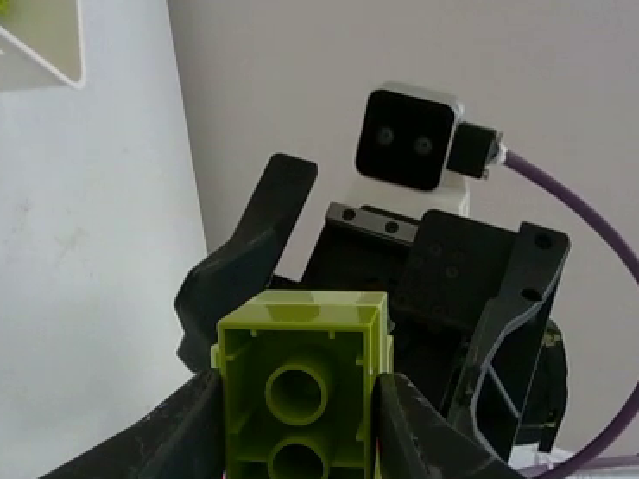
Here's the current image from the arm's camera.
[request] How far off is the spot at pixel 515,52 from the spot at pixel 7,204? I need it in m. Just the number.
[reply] 0.568
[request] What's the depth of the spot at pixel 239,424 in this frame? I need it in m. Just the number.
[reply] 0.140
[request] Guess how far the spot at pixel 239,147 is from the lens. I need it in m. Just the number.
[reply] 0.816
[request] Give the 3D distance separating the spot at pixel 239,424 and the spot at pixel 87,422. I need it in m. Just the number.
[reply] 0.372
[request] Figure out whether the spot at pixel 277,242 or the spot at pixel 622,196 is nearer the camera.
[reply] spot at pixel 277,242
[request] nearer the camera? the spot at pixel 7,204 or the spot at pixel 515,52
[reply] spot at pixel 7,204
